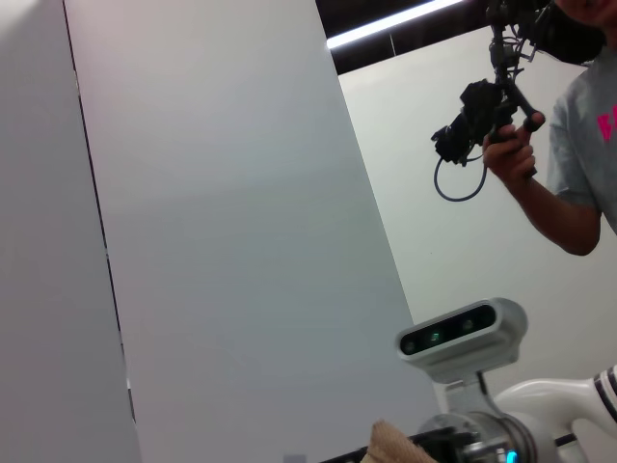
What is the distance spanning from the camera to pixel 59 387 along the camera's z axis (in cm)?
73.2

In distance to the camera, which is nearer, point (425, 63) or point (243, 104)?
point (243, 104)

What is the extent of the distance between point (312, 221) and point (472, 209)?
220.7 centimetres

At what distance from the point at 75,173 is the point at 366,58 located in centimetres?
395.8

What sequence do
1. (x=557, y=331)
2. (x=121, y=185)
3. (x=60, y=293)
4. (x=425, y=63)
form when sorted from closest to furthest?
(x=60, y=293)
(x=121, y=185)
(x=557, y=331)
(x=425, y=63)

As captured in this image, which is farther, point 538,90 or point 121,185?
point 538,90

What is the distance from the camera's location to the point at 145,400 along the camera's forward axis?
855mm

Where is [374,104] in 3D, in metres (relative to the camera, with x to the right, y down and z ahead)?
(0.397, -0.712, 3.232)

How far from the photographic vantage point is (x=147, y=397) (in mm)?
856

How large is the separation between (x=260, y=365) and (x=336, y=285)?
0.159m

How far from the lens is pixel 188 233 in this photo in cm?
90.0

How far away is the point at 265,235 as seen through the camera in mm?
885

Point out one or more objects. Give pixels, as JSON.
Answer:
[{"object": "person", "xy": [578, 145]}]

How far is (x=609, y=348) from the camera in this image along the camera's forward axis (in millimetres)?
2598

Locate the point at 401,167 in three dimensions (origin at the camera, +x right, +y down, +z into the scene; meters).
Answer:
(0.521, -0.350, 3.080)

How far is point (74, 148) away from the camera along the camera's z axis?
3.005 feet

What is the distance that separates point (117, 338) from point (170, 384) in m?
0.105

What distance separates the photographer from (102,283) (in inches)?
34.65
